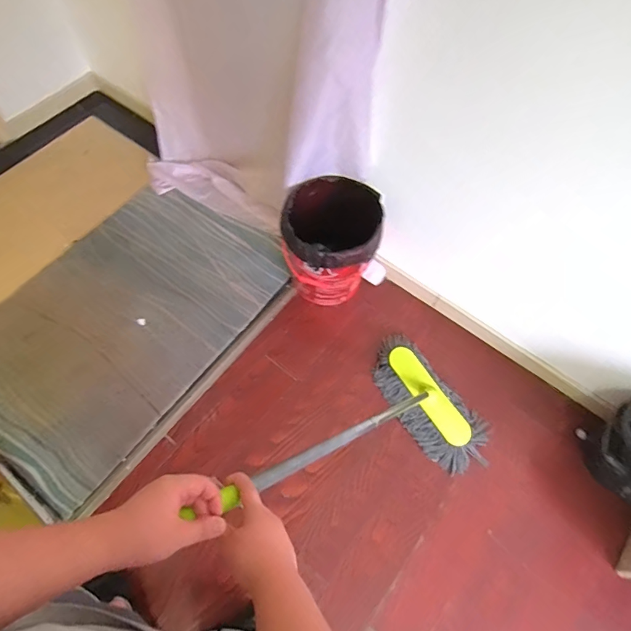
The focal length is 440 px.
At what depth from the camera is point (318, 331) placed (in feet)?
5.45

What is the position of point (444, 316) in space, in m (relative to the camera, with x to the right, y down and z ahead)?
(0.502, 0.004, 1.706)

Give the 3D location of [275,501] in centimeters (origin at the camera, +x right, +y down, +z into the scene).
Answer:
(-12.4, 58.3, 137.3)

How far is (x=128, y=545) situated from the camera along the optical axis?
433 millimetres

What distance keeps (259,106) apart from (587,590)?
206.2 cm

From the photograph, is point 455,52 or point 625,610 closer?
point 455,52

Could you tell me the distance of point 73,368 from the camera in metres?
1.57

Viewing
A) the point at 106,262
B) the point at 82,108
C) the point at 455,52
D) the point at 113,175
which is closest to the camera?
the point at 455,52

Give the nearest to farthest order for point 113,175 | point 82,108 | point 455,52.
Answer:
point 455,52 → point 113,175 → point 82,108

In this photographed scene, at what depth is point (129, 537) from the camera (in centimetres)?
43.8

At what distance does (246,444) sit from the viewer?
4.859 feet

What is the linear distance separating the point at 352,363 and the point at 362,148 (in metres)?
0.73

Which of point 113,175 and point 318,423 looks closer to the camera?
point 318,423

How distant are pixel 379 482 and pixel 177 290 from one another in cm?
102.1

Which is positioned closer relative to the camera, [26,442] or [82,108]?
[26,442]

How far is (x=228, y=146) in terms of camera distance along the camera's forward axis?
191.3 centimetres

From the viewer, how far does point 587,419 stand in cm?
149.9

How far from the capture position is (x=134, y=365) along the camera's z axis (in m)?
1.58

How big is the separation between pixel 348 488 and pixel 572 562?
2.350 feet

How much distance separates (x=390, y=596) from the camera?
1.29 m

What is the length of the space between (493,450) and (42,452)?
1483mm

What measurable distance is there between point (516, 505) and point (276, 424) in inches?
32.10

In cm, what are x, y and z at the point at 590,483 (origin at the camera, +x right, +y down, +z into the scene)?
(91.6, 55.9, 146.1)
